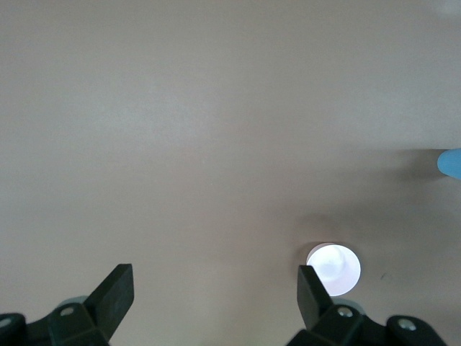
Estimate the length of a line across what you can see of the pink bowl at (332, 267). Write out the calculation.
Real span: about 12.4 cm
Edge pixels: (319, 244), (353, 288)
Span in pixels = sqrt((353 - 319)^2 + (288 - 244)^2) = 56 px
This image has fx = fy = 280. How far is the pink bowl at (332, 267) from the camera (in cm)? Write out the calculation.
Depth = focal length * real span / span in pixels = 280 * 12.4 / 56 = 62.0 cm
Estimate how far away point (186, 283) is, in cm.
66.3
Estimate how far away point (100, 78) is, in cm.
61.2
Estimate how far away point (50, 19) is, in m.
0.600
